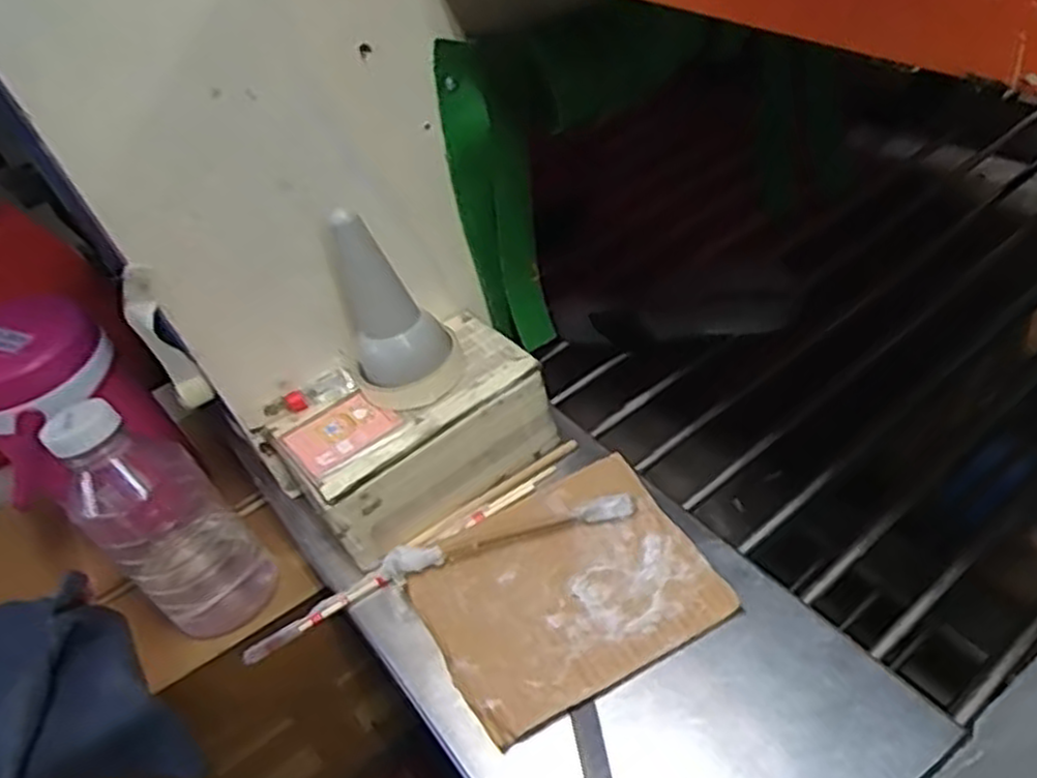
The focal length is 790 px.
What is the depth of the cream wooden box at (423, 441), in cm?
64.0
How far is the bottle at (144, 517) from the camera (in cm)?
64.1
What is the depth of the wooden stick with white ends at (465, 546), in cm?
59.0
